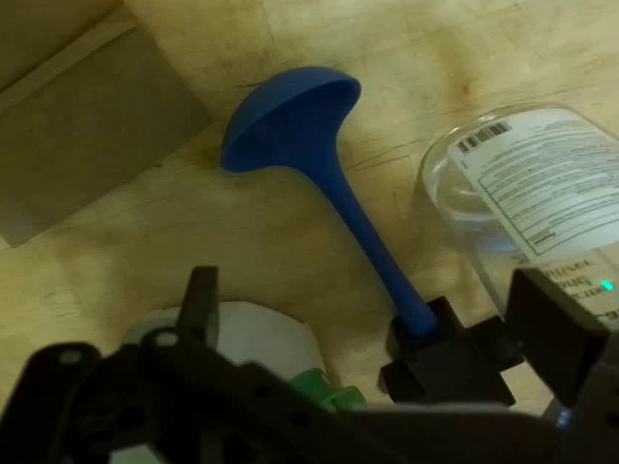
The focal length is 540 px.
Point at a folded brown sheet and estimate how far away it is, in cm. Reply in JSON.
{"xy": [68, 138], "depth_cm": 32.9}
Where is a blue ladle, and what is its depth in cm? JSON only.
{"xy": [339, 193], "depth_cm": 33.6}
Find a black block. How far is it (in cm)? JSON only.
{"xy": [446, 372], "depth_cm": 37.4}
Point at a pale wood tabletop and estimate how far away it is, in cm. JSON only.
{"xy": [130, 270], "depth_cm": 38.4}
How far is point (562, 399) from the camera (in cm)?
13.3
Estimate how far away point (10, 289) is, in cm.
39.2
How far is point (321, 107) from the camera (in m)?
0.307
